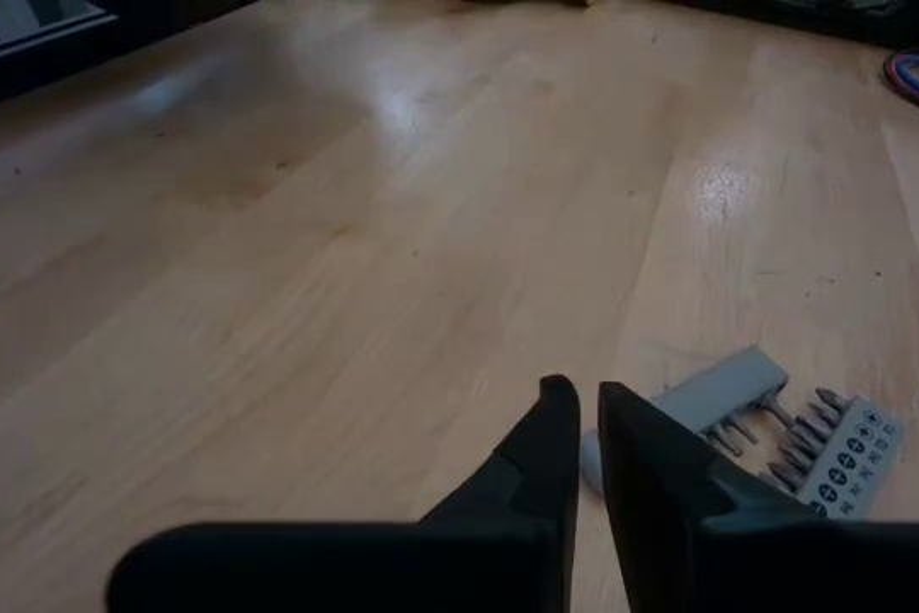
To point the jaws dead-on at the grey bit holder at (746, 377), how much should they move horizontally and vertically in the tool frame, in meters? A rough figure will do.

right: 0.07 m / down: 0.03 m

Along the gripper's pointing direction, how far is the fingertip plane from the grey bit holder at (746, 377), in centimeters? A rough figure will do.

8 cm

